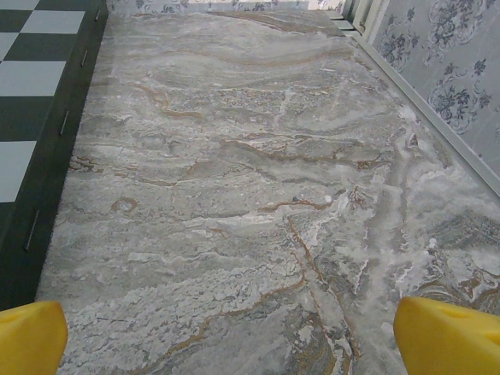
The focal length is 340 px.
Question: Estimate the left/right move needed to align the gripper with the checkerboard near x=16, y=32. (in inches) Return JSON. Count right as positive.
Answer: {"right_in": -6}

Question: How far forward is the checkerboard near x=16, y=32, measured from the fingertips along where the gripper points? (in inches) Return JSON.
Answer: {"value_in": 8}

